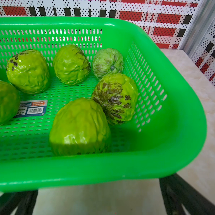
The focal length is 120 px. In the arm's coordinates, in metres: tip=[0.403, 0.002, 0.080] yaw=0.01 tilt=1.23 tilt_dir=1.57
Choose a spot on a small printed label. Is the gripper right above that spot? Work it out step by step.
Small printed label: pixel (33, 109)
Spot straight below the gripper: (95, 193)
Error right in the picture ≈ -0.113 m
Error up in the picture ≈ 0.113 m
Picture right, in the arm's axes = (cos(yaw), sin(yaw)) = (cos(0.01), sin(0.01)) = (1.000, 0.010)
Picture up, in the arm's axes = (-sin(yaw), cos(yaw)) = (-0.010, 1.000)
Move = error right · picture right + error up · picture up = -0.113 · (1.000, 0.010) + 0.113 · (-0.010, 1.000) = (-0.114, 0.112) m
Target = tip + move = (0.403, 0.002) + (-0.114, 0.112) = (0.289, 0.114) m
Length of the move = √((-0.114)² + 0.112²) = 0.160 m
Lined up (within 0.02 m)? 0.160 ≥ 0.02, so no
